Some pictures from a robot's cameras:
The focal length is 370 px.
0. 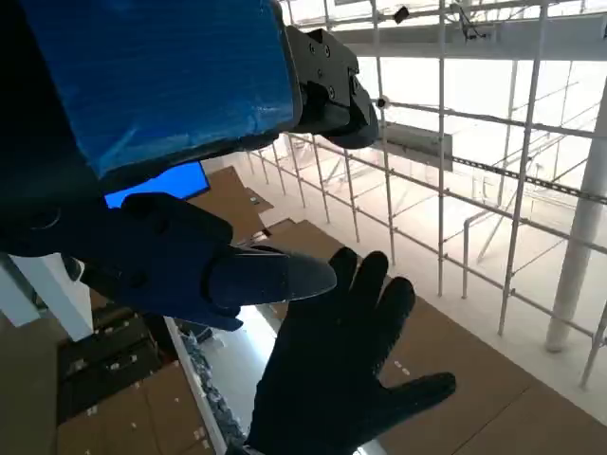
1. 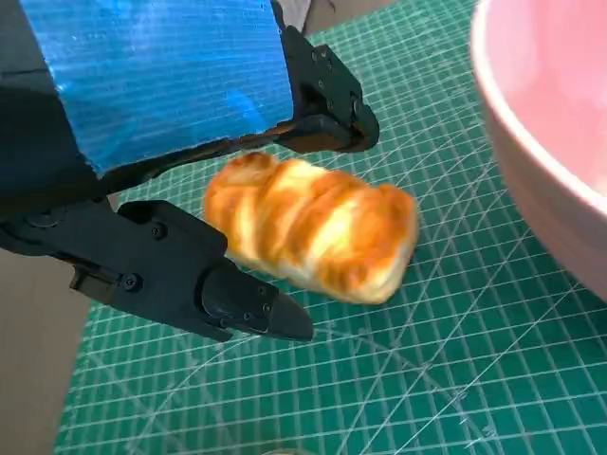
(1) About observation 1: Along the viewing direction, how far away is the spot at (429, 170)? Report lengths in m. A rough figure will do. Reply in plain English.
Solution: I'd estimate 0.2 meters.
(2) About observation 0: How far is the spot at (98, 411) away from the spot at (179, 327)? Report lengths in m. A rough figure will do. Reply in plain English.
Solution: About 0.8 meters.
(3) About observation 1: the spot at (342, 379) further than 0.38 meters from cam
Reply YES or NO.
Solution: NO
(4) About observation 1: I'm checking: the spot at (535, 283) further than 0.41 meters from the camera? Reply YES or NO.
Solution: NO
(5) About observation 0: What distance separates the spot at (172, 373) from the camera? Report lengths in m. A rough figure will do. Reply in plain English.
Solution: Looks like 2.3 meters.
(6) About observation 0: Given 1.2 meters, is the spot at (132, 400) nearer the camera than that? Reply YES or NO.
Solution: NO
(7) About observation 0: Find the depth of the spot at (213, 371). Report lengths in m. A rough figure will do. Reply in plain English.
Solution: 2.6 meters from the camera.
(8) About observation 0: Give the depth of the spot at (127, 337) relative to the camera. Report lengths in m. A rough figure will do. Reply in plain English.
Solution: Roughly 2.6 meters.
